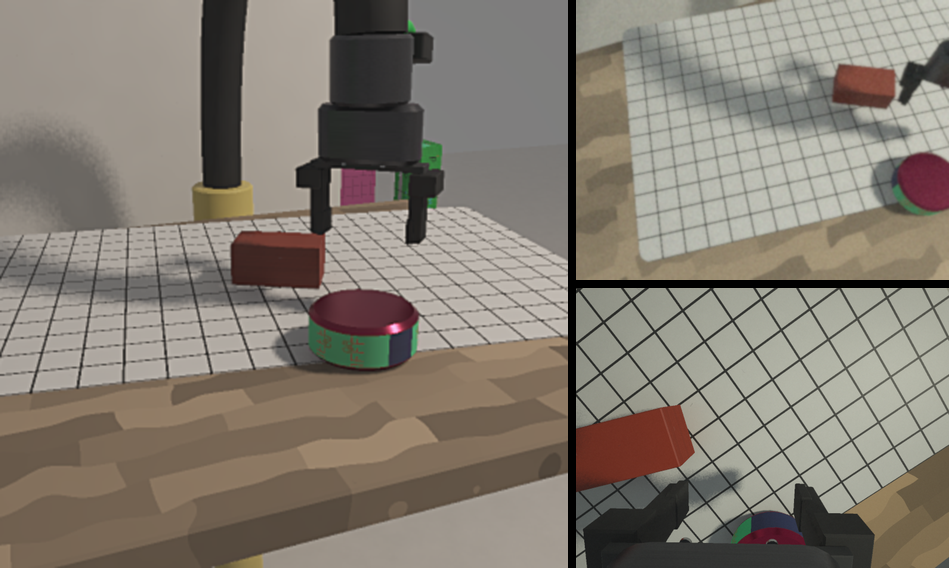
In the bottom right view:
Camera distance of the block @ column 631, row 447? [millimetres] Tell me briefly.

Roughly 162 millimetres from the viewpoint.

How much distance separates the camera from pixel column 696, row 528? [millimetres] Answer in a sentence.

I'd say 221 millimetres.

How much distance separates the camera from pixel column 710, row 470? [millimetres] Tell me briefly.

211 millimetres.

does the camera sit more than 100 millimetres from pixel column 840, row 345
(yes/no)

Yes.

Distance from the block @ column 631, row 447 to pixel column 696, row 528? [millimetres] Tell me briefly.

Best guess: 113 millimetres.

